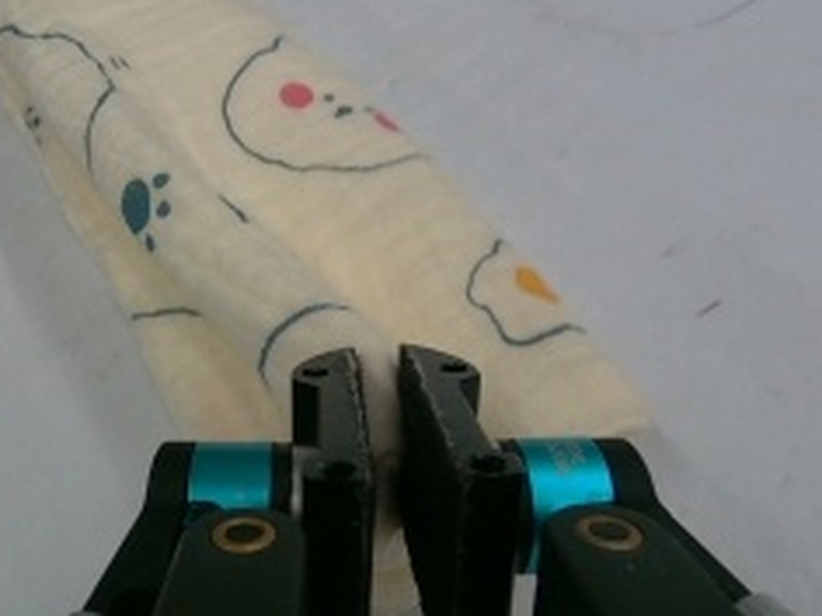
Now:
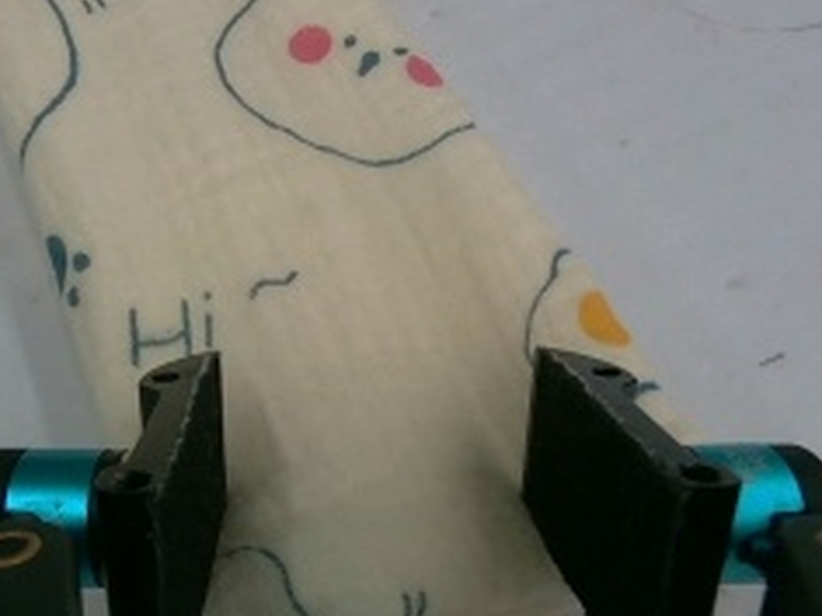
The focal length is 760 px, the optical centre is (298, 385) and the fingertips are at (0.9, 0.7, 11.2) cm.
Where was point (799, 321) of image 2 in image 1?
[731, 271]
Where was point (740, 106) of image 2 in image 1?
[662, 100]
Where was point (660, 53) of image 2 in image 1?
[587, 71]
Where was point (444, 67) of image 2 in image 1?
[401, 121]
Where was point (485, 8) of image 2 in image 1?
[433, 67]
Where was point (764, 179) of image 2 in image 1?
[689, 157]
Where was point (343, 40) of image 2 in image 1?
[322, 95]
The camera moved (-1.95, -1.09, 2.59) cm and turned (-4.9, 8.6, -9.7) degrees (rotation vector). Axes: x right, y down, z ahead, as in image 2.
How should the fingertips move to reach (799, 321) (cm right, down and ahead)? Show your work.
Match in image 1: (731, 271)
Lens distortion: small
Corrected for the turn = (731, 271) rotated by (4.9, -8.6, 9.7) degrees = (612, 276)
Shift in x = 612 - 799 = -187 px
Pixels from centre = 612 - 298 = 314 px
Depth = (focal length * move right - pixels from centre * move ahead) / shift = (760 * (-1.95) - 314 * 2.59) / (-187) = (-1482 - 813.26) / (-187) = -2295.26 / (-187) = 12.3 cm
Right of the camera = (x - centre x) * depth / focal length = (799 - 298) * 12.3 / 760 = 8.1 cm
Down from the camera = (y - centre y) * depth / focal length = (321 - 385) * 12.3 / 760 = -1.0 cm
From the fingertips = (right, down, depth) - fingertips = (8.1, -1.0, 12.3) - (0.9, 0.7, 11.2) = (7.2, -1.7, 1.1) cm
Would the fingertips close on that exact spot? no
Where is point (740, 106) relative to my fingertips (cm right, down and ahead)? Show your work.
Match in image 1: (662, 100)
Lens distortion: small
Corrected for the turn = (662, 100) rotated by (4.9, -8.6, 9.7) degrees = (585, 99)
Shift in x = 585 - 740 = -155 px
Pixels from centre = 585 - 298 = 287 px
Depth = (focal length * move right - pixels from centre * move ahead) / shift = (760 * (-1.95) - 287 * 2.59) / (-155) = (-1482 - 743.33) / (-155) = -2225.33 / (-155) = 14.4 cm
Right of the camera = (x - centre x) * depth / focal length = (740 - 298) * 14.4 / 760 = 8.4 cm
Down from the camera = (y - centre y) * depth / focal length = (106 - 385) * 14.4 / 760 = -5.3 cm
From the fingertips = (right, down, depth) - fingertips = (8.4, -5.3, 14.4) - (0.9, 0.7, 11.2) = (7.5, -6.0, 3.2) cm
Would the fingertips close on that exact spot? no
